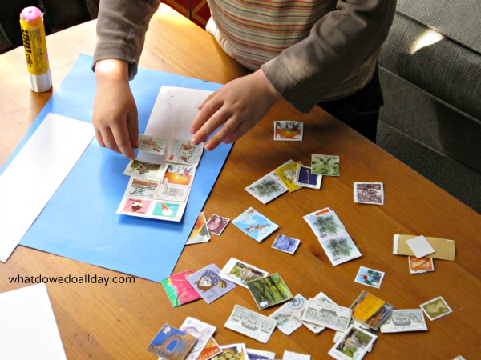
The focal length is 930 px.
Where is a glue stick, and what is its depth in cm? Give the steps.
Pixel: (35, 49)
Edge pixels: (29, 7), (42, 92)
Span in pixels = sqrt((42 - 29)^2 + (92 - 7)^2) = 86 px
Physical span ≈ 11.1 cm
Distance from the camera = focal length * physical span / span in pixels = 930 * 11.1 / 86 = 120.0 cm
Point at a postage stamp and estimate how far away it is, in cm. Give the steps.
Pixel: (369, 277)
Edge pixels: (357, 274), (381, 280)
Span in pixels = sqrt((381 - 357)^2 + (280 - 274)^2) = 25 px
Physical span ≈ 2.9 cm
Distance from the camera = focal length * physical span / span in pixels = 930 * 2.9 / 25 = 107.9 cm
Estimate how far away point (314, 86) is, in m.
1.158
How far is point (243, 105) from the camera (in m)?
1.162
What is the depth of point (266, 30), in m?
1.240
